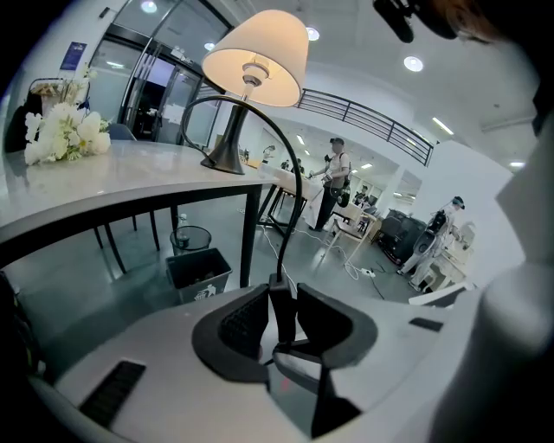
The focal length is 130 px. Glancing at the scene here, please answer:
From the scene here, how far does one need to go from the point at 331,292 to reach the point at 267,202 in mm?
1146

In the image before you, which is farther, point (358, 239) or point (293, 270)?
point (358, 239)

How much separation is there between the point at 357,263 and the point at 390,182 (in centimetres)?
333.0

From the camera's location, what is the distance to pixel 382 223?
244.9 cm

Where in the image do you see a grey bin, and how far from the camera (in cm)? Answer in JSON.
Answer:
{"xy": [200, 272], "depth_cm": 62.5}

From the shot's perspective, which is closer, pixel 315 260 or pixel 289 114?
pixel 315 260

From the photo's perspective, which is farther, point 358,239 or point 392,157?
point 392,157

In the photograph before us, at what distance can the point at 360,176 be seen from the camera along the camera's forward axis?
191.24 inches

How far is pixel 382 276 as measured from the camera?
1.52 m

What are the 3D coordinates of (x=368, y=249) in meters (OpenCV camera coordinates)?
(1.828, 0.598, 2.346)

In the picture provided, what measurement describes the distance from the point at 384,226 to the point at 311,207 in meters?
2.35

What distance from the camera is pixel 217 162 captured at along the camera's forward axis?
220mm

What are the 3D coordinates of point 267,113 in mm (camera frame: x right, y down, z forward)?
(-404, -3608, 3678)

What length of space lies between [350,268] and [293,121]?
13.985ft

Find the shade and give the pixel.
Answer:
(257, 60)

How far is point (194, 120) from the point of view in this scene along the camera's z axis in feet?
8.72

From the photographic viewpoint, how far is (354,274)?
1.37 meters

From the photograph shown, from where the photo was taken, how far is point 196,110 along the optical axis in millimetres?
2515

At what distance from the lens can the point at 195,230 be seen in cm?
76.2
